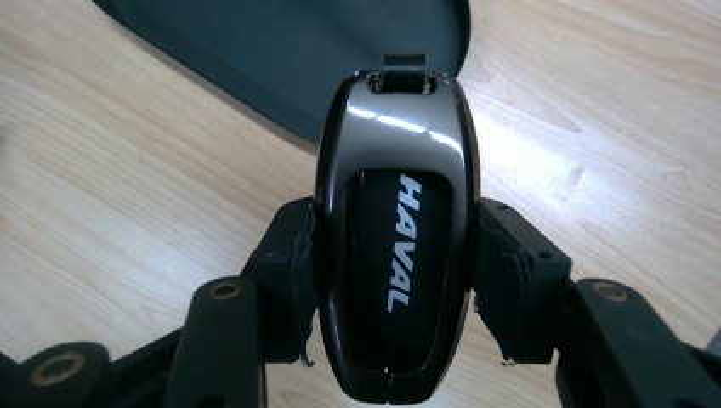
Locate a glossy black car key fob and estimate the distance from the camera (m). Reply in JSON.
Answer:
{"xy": [395, 230], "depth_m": 0.088}

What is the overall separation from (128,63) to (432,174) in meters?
0.30

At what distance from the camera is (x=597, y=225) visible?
256mm

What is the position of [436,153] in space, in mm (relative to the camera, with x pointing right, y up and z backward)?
(17, 11, -84)

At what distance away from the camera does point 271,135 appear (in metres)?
0.28

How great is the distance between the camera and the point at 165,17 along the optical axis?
10.91 inches

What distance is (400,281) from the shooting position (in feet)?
0.30

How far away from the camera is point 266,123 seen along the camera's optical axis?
0.902 ft

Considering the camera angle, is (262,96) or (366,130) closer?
(366,130)

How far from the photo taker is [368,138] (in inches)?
3.35

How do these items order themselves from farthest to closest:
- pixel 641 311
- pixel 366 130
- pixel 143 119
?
pixel 143 119, pixel 366 130, pixel 641 311

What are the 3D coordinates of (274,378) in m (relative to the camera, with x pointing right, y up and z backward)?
(-0.066, -0.135, -0.285)

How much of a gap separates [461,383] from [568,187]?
161mm

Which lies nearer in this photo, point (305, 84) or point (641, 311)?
point (641, 311)

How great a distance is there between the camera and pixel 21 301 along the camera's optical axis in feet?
0.99

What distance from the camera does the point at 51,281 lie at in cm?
30.0

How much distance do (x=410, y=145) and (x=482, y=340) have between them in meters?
0.23

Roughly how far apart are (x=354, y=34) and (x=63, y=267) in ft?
0.97
